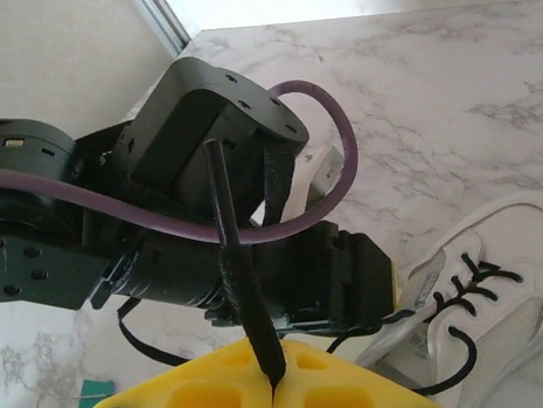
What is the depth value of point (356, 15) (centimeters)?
approximately 62.9 centimeters
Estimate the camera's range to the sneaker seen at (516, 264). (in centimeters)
approximately 27.6 centimeters
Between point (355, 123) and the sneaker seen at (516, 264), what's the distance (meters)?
approximately 0.258 meters
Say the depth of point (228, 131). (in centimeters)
approximately 18.5 centimeters
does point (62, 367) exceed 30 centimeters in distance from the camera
yes
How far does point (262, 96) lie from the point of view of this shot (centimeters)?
approximately 21.7 centimeters
